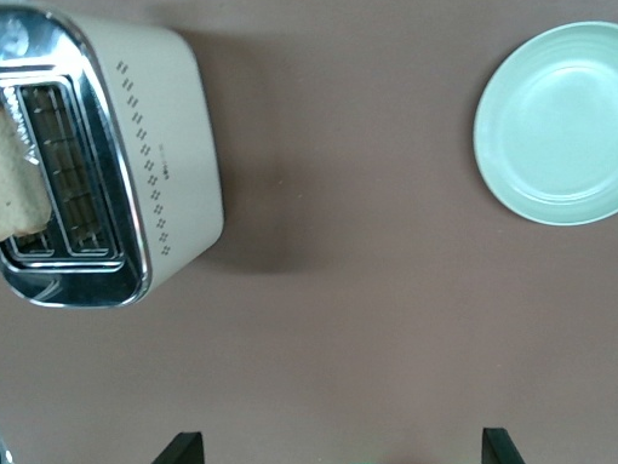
Q1. The toaster is the target. Which way does the mint-green plate @ (578, 121) have to move in the image to reach it, right or left?
A1. left

Q2. Along the gripper's pointing axis, does a displacement of 40cm bring the fingertips beyond the plane level with the toaster? (Y/N)
A2. Y

